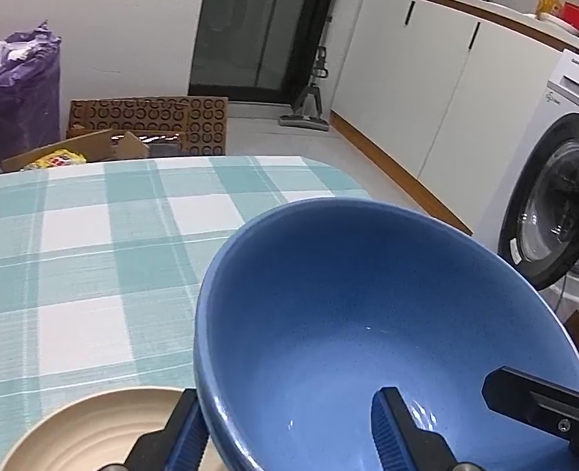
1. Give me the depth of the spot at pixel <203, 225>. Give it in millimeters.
437
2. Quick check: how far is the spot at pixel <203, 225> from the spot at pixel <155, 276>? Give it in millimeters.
98
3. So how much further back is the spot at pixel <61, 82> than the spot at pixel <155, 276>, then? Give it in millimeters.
615
